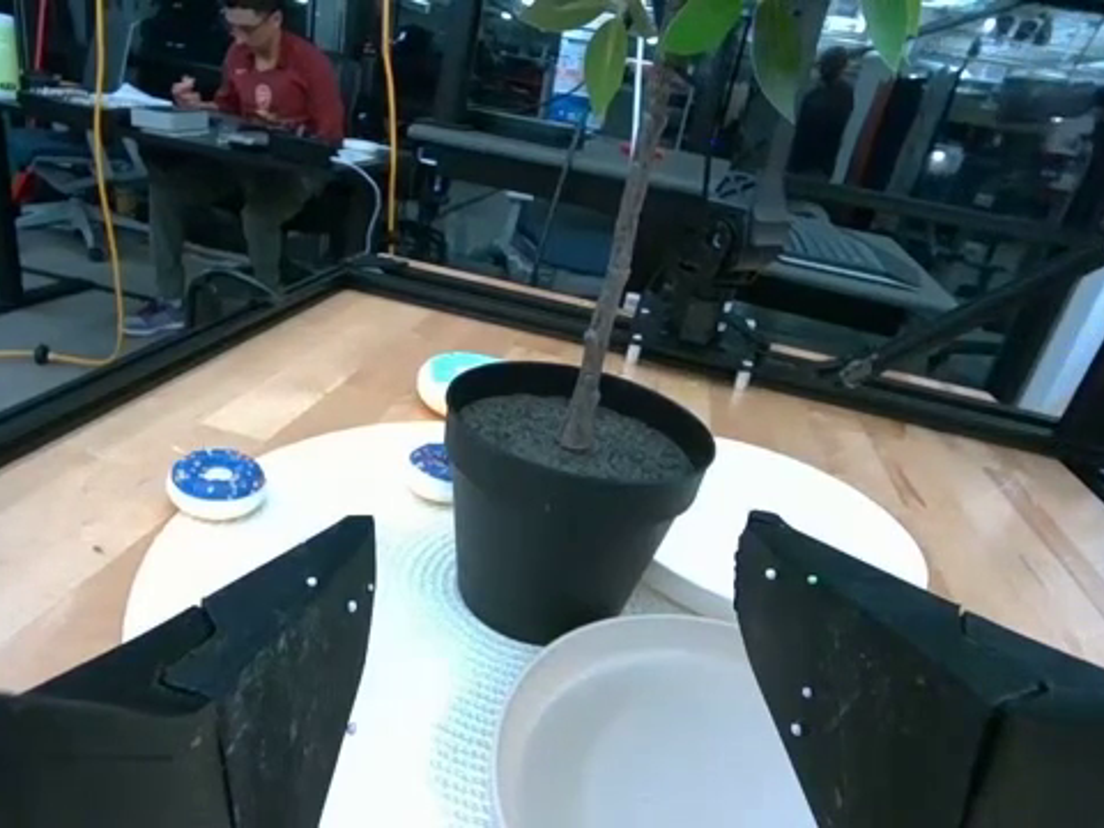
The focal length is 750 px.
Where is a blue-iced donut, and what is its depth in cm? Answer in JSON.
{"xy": [217, 479], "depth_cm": 38.8}
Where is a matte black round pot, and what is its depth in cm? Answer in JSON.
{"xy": [560, 532], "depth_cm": 30.1}
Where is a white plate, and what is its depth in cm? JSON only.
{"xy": [635, 744], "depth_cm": 29.4}
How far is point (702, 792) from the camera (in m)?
0.278
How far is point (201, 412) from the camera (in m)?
0.493
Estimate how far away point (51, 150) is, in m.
3.161
